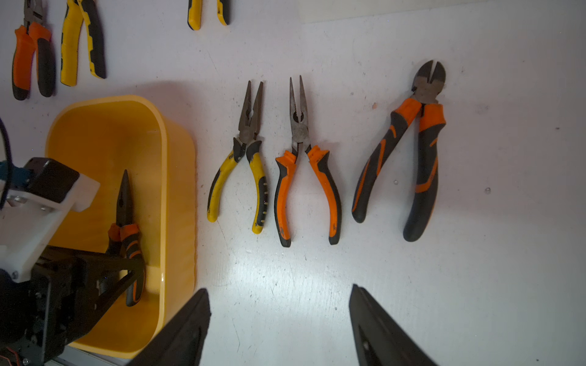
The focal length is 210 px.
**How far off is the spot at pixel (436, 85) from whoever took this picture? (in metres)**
0.193m

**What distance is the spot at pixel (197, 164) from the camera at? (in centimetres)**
26.3cm

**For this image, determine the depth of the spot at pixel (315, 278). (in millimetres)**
227mm

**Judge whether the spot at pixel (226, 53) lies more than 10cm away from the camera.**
yes

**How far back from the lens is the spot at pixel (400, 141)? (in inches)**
8.3in

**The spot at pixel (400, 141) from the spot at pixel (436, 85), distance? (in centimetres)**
5.5cm

